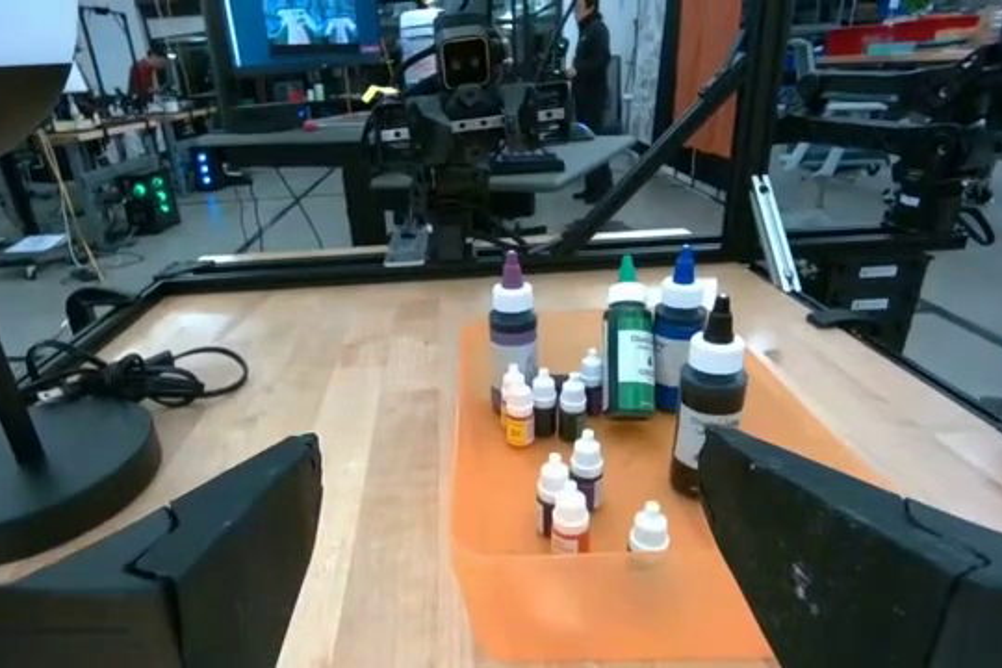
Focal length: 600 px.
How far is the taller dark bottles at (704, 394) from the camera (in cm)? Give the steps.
Actual size ≈ 3.3 cm
Endpoints: (680, 392), (744, 398)
Size in pixels = √((744 − 680)² + (398 − 392)²) = 64 px
Distance from the camera = focal length × actual size / size in pixels = 600 × 3.3 / 64 = 30.9 cm
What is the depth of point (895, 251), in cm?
73.6
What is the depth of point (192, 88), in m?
4.36
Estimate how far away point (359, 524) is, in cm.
35.2
